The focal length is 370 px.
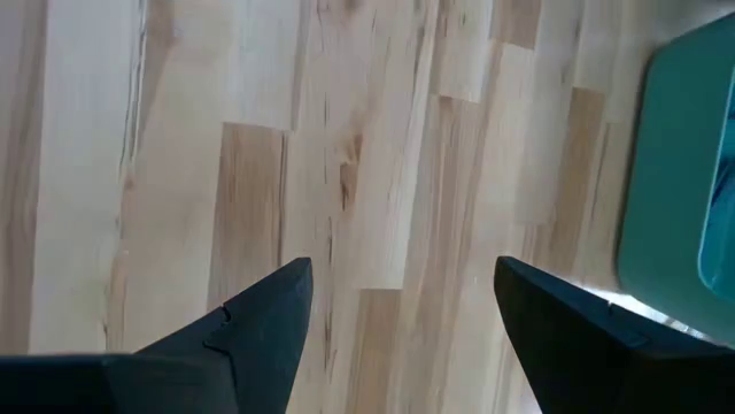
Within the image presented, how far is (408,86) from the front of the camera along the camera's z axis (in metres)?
0.26

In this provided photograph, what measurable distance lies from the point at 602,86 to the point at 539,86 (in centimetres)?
6.8

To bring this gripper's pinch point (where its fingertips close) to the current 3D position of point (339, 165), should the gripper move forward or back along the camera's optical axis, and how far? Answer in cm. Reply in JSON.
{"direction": "forward", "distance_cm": 13.6}

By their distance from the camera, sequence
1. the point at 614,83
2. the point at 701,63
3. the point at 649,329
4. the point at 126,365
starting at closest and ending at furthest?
the point at 126,365 < the point at 649,329 < the point at 701,63 < the point at 614,83

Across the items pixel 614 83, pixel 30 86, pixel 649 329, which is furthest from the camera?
pixel 614 83

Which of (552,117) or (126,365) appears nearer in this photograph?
(126,365)

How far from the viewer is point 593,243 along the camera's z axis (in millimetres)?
330

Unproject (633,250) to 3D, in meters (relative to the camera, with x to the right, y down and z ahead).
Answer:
(0.223, 0.037, 0.318)

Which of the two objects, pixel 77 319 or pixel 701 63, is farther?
pixel 701 63

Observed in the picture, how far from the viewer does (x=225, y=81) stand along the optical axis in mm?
217

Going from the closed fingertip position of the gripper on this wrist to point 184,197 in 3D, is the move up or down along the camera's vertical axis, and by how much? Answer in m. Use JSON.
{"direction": "up", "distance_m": 0.024}

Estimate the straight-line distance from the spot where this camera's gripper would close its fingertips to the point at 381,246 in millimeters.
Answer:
154

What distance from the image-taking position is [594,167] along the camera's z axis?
319mm

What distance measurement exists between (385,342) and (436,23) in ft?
0.75

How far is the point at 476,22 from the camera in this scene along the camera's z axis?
10.49 inches

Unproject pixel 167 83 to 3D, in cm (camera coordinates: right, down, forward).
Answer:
(-11.7, -6.9, 20.7)

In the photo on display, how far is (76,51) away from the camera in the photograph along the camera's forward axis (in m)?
0.19

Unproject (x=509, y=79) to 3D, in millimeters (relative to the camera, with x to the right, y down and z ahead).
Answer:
(102, -96, 281)

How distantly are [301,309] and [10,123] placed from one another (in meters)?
0.20

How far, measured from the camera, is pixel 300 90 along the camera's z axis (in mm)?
232

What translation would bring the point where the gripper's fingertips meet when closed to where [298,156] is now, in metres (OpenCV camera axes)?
(-0.059, -0.050, 0.127)

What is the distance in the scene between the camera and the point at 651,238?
0.991ft

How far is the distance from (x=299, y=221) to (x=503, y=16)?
0.21 meters

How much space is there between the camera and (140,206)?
0.21m

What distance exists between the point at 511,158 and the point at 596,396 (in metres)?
0.24

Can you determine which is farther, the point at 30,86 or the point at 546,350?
the point at 30,86

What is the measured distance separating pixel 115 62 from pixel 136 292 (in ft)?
0.42
